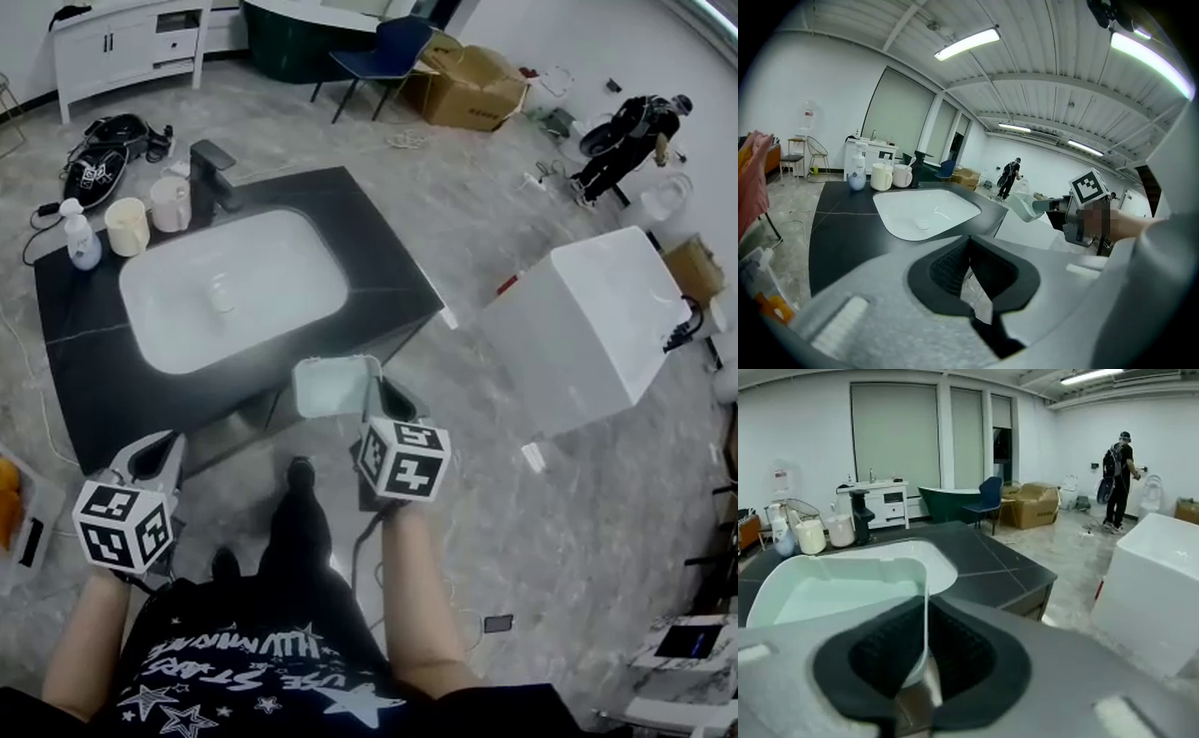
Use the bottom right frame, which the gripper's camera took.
1. Estimate how far from the lens the surface at <1005, 588> is. Tell me briefly.
I'd say 0.38 meters.
2. Estimate how far from the lens the surface at <827, 474> is. Tell me briefly.
I'd say 1.94 meters.
3. Estimate how far from the lens the surface at <844, 438> is. Tell me briefly.
I'd say 1.86 meters.
4. Estimate how far from the lens the surface at <896, 470> is. Tell me briefly.
I'd say 2.60 meters.
5. Estimate how far from the lens the surface at <885, 394> is. Tell me briefly.
I'd say 1.94 meters.
6. Estimate how far from the lens the surface at <1085, 470> is. Tell me briefly.
I'd say 3.71 meters.
7. What is the distance between the camera and the surface at <980, 408>? Tell me briefly.
2.87 meters, roughly.
